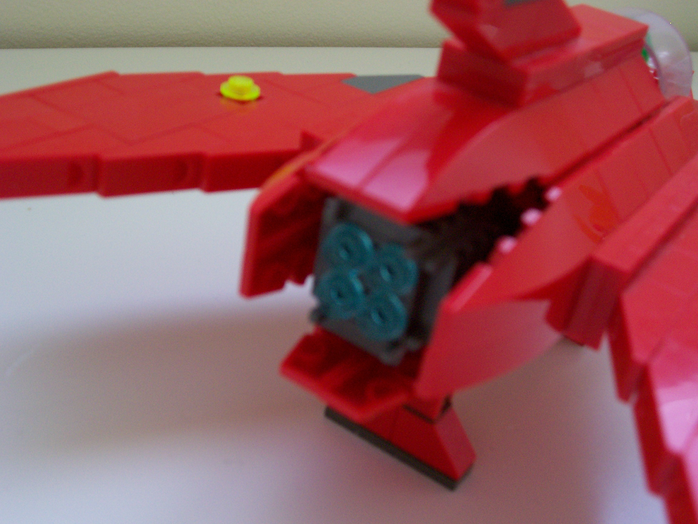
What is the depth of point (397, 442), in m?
0.172
